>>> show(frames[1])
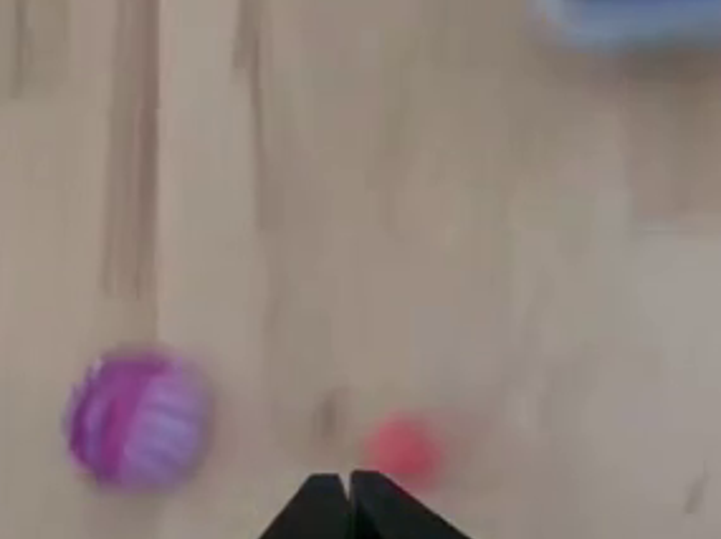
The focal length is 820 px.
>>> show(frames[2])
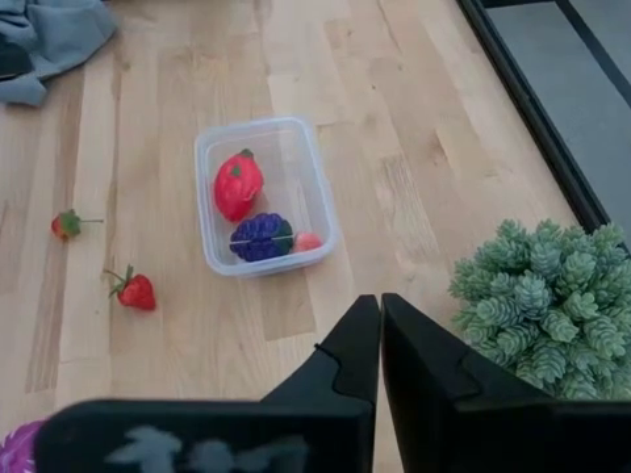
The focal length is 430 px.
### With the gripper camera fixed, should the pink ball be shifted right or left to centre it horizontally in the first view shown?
right

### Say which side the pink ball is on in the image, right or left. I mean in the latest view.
left

